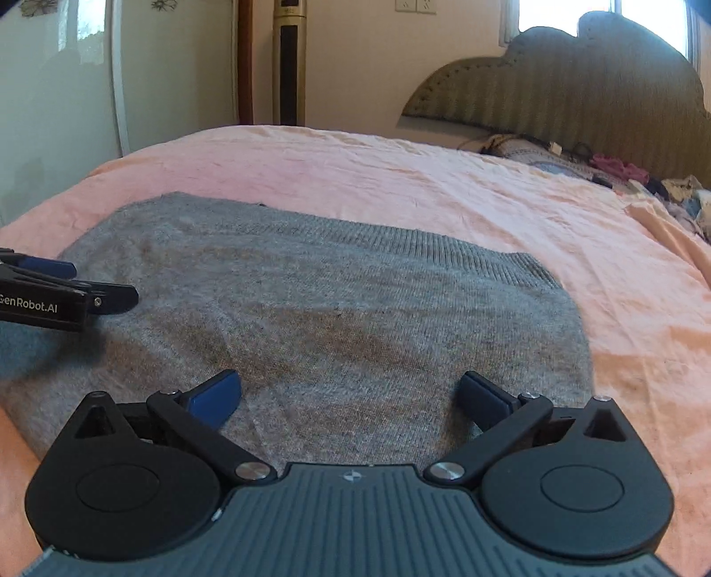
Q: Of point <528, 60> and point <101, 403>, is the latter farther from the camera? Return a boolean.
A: false
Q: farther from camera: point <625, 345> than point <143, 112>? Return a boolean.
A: false
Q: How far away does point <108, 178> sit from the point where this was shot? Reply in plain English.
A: Point <108, 178> sits 17.2 in from the camera.
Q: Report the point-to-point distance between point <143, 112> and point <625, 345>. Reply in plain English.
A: The straight-line distance between point <143, 112> and point <625, 345> is 50.4 in.
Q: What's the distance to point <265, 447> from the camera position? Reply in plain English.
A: Point <265, 447> lies at roughly 4.9 in from the camera.
